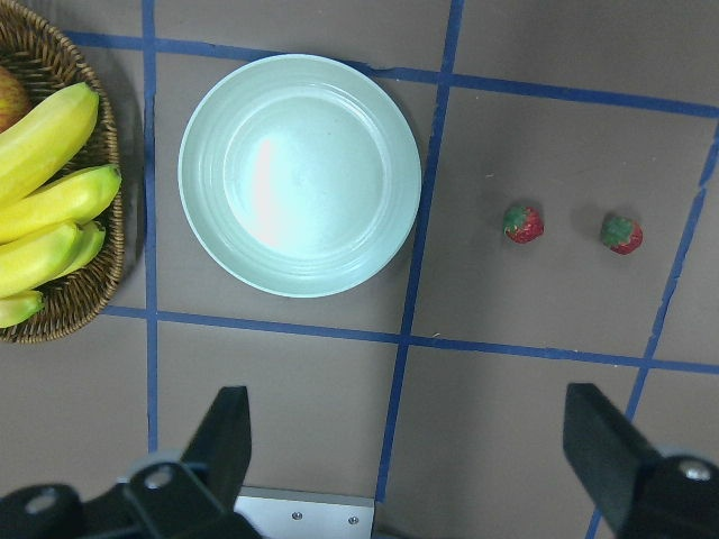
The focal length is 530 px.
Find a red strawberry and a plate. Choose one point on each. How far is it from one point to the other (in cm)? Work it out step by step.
Red strawberry: pixel (522, 224), depth ≈ 43.7 cm
Plate: pixel (300, 171), depth ≈ 44.2 cm
Difference across the image ≈ 19.1 cm
Depth difference = 44.2 − 43.7 = 0.5 cm
Straight-line distance = √(difference across the image² + depth difference²) = √(19.1² + 0.5²) = 19.1 cm
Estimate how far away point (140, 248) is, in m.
0.469
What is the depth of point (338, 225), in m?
0.456
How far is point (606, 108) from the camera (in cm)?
43.2
